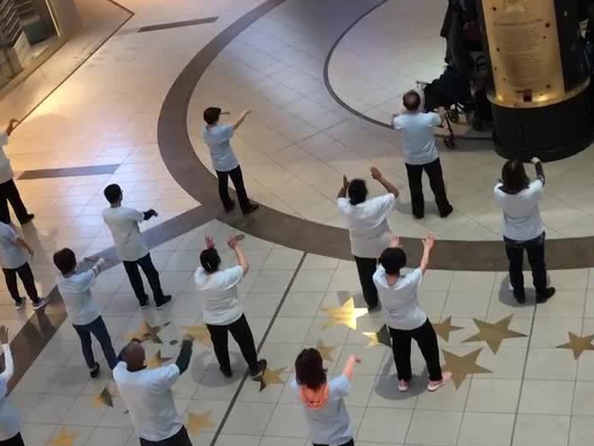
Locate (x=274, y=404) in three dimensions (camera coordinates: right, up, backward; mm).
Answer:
(-181, -1408, -7328)

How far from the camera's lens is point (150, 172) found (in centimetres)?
1141

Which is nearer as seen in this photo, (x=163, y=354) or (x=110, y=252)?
(x=163, y=354)

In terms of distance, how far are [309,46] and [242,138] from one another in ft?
9.47

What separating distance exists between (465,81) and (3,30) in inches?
336

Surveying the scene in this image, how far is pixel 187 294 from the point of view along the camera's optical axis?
354 inches

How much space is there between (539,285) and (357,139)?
12.6 feet

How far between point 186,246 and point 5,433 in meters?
3.52

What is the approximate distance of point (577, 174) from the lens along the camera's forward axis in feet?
30.0

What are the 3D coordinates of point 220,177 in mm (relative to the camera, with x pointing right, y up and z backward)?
(-799, 474, -9742)

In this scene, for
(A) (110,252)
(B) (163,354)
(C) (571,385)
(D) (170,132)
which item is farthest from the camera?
(D) (170,132)

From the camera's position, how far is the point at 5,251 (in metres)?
8.67

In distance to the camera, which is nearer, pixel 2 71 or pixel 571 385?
pixel 571 385

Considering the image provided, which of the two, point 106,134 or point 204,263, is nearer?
point 204,263

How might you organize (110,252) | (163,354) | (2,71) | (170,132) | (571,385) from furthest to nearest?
(2,71)
(170,132)
(110,252)
(163,354)
(571,385)

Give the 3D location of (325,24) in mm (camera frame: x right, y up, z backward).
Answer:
(427, 3048, -14438)

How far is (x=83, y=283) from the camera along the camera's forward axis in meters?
7.39

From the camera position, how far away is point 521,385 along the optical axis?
6.93 meters

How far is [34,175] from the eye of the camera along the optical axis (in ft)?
40.0

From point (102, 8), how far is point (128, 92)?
196 inches

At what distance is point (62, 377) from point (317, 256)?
8.60 ft

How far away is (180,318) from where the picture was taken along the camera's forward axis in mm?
8674

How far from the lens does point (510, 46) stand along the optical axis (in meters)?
9.12
